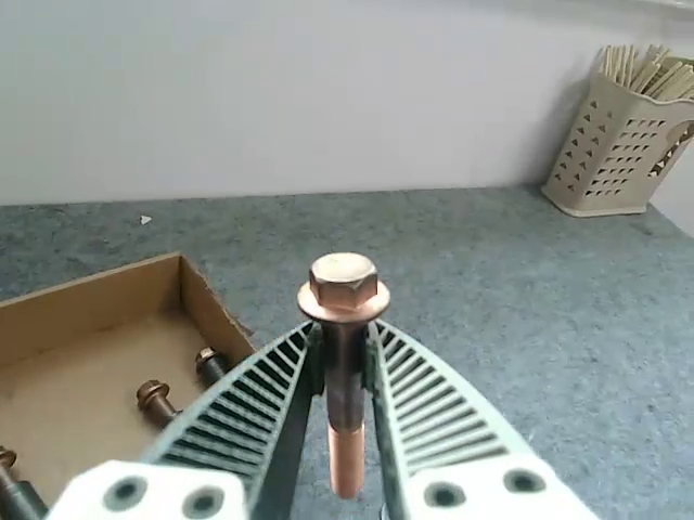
**Question:** What's the camera depth reading for the surface at (293, 369)? (in inches)
**Answer:** 4.5 inches

**Question:** how far away is the copper-coloured bolt at (344, 287) from the camera in this shot
(in inches)
**Answer:** 4.6 inches

**Question:** Calculate the distance from the copper-coloured bolt at (344, 287) to the surface at (293, 369). (in inches)
**Answer:** 0.9 inches

